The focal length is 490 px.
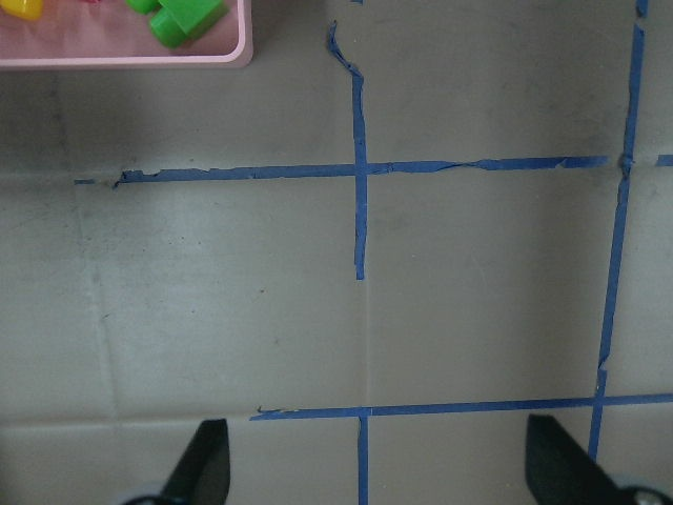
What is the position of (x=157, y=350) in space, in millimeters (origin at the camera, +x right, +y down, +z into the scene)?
(-174, 94, 468)

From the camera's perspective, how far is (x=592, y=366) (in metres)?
0.49

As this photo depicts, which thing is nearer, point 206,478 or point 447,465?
point 206,478

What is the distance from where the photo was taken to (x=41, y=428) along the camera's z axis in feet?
1.59

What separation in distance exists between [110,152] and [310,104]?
0.583ft

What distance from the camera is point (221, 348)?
0.47 m

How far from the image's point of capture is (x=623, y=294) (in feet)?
1.54

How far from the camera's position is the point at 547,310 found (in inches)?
18.52

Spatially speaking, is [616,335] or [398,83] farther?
[616,335]

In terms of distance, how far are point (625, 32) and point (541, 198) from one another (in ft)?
0.50

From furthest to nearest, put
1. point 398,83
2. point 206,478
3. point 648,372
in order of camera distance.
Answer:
point 648,372 > point 398,83 > point 206,478

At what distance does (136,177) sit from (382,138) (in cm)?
21.8

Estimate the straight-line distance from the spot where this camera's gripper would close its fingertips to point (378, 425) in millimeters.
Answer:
356

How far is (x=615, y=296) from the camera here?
468mm

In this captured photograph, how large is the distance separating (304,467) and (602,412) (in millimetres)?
310

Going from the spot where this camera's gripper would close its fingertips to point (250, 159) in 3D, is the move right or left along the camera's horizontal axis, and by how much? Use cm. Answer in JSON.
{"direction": "left", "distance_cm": 8.9}

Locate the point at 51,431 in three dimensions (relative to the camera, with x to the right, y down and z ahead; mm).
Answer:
(-287, 179, 485)

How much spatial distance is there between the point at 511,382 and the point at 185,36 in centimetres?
43.1

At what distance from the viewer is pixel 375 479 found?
1.672 feet

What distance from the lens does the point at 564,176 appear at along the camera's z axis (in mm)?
440

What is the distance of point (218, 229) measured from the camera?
0.44 metres

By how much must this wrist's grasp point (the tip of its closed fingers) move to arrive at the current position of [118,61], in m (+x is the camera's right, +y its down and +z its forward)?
(-0.153, -0.180, 0.154)

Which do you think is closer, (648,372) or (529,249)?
(529,249)

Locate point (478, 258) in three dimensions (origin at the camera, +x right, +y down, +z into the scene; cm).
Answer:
(13.1, 0.5, 45.6)

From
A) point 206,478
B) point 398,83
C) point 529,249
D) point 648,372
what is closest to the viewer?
point 206,478

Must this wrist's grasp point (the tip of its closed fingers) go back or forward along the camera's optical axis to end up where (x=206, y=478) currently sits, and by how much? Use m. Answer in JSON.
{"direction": "back", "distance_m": 0.038}

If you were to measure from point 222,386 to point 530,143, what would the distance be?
0.37m
